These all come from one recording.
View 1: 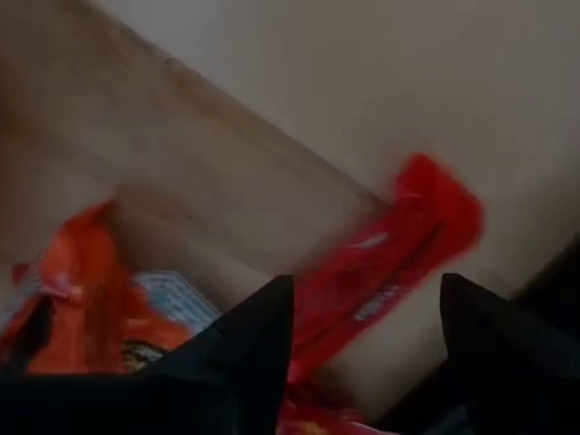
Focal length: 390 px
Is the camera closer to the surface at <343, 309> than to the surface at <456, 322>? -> no
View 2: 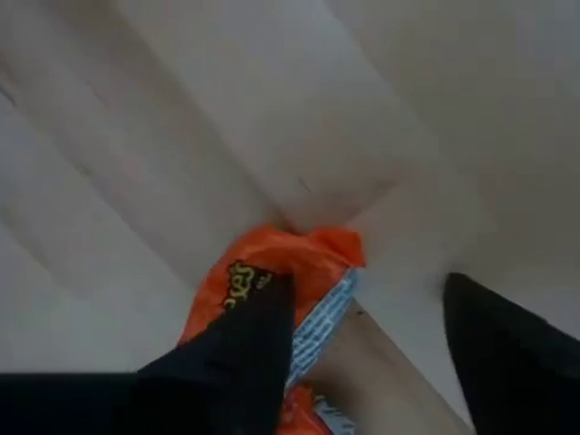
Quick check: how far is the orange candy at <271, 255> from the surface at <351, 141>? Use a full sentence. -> The real-world distance between the orange candy at <271, 255> and the surface at <351, 141> is approximately 1.4 in.
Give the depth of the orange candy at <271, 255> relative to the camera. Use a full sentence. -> The camera depth at the orange candy at <271, 255> is 4.0 in.
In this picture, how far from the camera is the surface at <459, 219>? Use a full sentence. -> The camera sees the surface at <459, 219> at a depth of 3.6 in.
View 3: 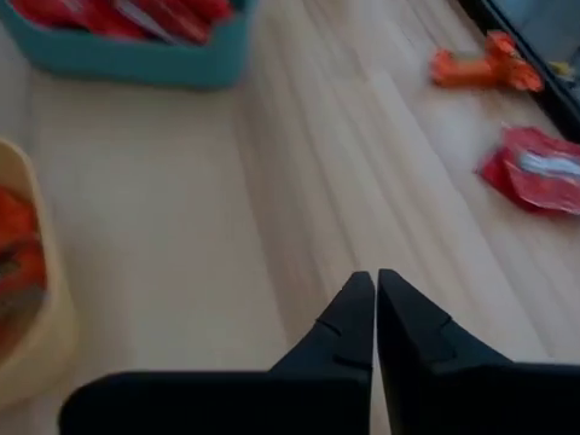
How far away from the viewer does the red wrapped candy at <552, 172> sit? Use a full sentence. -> Along the camera's viewing axis, the red wrapped candy at <552, 172> is 10.4 in out.
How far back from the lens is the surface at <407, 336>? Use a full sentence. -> The estimated depth of the surface at <407, 336> from the camera is 2.6 in.
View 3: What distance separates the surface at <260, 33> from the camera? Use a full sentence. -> From where the picture was taken, the surface at <260, 33> is about 12.8 in away.
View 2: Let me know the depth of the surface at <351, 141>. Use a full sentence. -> The distance between the lens and the surface at <351, 141> is 3.7 in.
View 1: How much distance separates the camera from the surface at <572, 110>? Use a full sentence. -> The surface at <572, 110> lies at roughly 4.0 in from the camera.
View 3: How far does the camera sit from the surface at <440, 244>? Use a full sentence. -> The camera depth at the surface at <440, 244> is 9.5 in.
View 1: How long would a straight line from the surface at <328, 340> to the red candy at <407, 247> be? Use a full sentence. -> Measured point to point, the surface at <328, 340> and the red candy at <407, 247> are 1.7 in apart.
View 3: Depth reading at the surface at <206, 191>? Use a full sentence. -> The range from the camera to the surface at <206, 191> is 9.3 in.
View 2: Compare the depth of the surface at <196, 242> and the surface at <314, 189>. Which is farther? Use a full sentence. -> Given the surface at <196, 242> and the surface at <314, 189>, the farther one from the lens is the surface at <196, 242>.
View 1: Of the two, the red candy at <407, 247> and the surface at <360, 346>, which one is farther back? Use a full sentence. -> Of the red candy at <407, 247> and the surface at <360, 346>, the one with the larger depth is the surface at <360, 346>.
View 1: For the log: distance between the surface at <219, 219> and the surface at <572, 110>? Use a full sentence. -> A string stretched from the surface at <219, 219> to the surface at <572, 110> would measure 4.2 in.
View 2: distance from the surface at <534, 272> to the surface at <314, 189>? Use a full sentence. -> The distance separating the surface at <534, 272> and the surface at <314, 189> is roughly 2.3 in.
